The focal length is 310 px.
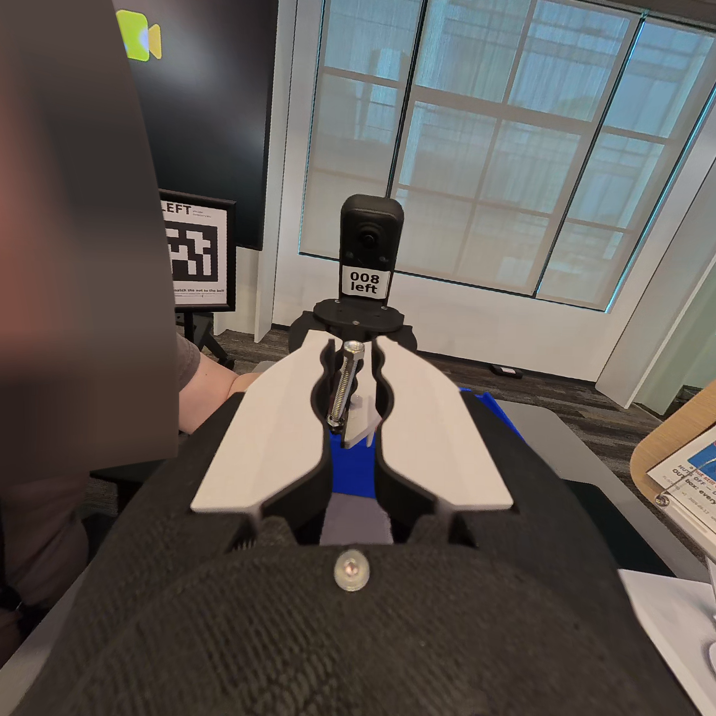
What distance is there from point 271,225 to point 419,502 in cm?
274.0

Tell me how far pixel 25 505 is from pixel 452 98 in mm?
3191

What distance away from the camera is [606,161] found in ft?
8.293

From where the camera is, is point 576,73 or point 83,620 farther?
point 576,73

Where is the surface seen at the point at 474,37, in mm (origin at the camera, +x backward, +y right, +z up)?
(-2250, 858, 2354)

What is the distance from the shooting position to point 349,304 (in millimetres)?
263

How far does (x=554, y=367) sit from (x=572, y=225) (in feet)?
4.380

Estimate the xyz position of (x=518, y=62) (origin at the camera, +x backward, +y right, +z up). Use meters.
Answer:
(-2.299, 1.202, 2.210)

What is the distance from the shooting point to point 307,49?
2.245m

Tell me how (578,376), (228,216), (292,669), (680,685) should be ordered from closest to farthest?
(292,669) → (680,685) → (228,216) → (578,376)

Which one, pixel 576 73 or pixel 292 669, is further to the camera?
pixel 576 73

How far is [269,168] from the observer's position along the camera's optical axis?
2226 millimetres

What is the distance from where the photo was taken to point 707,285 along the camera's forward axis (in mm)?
2564

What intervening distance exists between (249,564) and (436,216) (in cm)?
304.0

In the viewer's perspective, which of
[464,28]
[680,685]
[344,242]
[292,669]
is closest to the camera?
[292,669]

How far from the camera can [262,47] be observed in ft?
3.609

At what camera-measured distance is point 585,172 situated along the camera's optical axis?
256.2 centimetres

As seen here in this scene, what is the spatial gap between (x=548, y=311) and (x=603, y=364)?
0.844 m

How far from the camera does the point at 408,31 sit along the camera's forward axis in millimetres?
2246

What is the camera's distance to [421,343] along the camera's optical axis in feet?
10.093

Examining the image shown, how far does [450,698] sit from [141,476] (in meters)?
0.639

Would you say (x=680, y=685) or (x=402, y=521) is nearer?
(x=402, y=521)

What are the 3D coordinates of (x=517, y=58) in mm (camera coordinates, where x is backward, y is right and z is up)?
(-2290, 1186, 2237)
